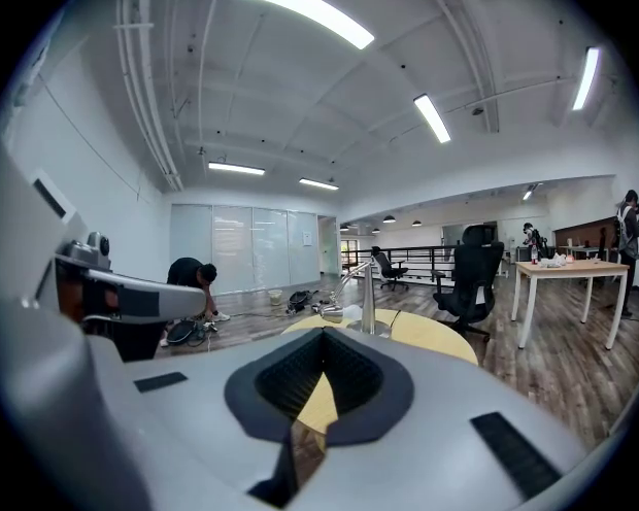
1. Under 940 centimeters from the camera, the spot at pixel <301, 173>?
yes
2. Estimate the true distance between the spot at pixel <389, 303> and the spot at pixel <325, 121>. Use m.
3.895 meters
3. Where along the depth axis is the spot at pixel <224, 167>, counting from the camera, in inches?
106.2 inches
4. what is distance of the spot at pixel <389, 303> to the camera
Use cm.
260.7 centimeters
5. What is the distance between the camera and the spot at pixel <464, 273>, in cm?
101.7 centimeters
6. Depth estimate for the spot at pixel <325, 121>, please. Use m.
2.663 meters
